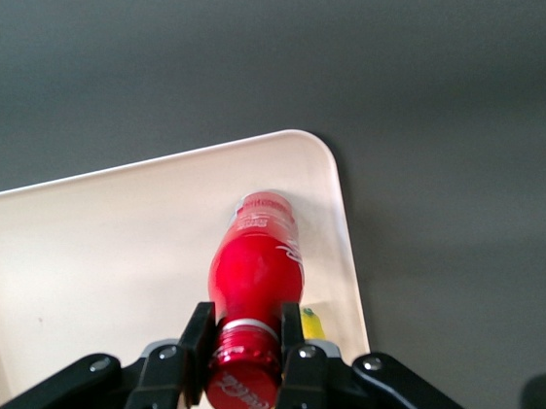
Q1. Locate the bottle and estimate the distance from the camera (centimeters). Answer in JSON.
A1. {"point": [254, 263], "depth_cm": 16.4}

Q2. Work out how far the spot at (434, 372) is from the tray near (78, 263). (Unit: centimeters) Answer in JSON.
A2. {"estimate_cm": 32.2}

